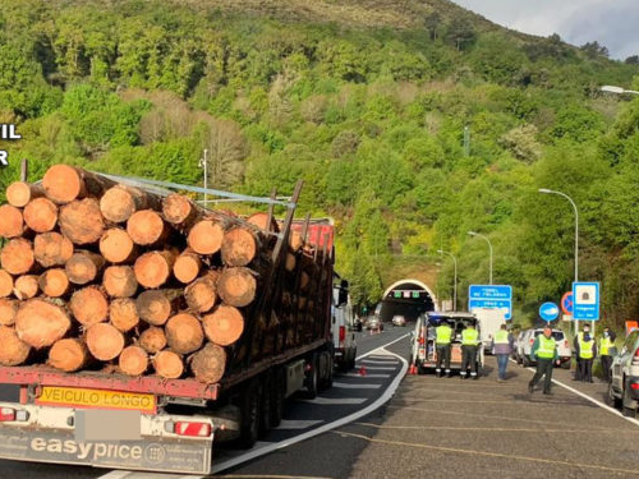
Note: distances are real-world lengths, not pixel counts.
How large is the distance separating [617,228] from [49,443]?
181 feet

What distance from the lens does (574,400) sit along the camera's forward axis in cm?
2263

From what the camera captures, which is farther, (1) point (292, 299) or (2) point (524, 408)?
(2) point (524, 408)

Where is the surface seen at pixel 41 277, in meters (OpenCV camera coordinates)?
(-2.78, 0.38, 10.50)

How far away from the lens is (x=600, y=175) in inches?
2733

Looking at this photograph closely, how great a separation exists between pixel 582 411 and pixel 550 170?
2086 inches

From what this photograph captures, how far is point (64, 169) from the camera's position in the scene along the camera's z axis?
10394 mm

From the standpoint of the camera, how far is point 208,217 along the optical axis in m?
10.6

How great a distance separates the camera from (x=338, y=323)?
26.4m

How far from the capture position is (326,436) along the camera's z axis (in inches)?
551

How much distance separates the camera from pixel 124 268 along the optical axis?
33.5 ft

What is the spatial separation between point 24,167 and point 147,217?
6.98 feet

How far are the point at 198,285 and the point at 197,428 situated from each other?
54.6 inches

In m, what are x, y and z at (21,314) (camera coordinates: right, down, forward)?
(-2.95, 0.75, 10.39)

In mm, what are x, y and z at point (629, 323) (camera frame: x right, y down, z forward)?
(8855, 2410, 29989)

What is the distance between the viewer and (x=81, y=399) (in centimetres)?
1024

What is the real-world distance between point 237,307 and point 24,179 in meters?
2.76

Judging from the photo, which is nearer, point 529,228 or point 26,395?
point 26,395

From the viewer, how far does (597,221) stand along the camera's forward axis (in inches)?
2510

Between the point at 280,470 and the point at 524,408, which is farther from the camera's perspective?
the point at 524,408

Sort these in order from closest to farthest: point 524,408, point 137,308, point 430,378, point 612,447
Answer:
point 137,308 → point 612,447 → point 524,408 → point 430,378

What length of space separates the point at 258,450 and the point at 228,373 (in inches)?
85.3

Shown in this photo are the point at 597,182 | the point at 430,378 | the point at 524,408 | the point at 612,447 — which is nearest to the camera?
the point at 612,447
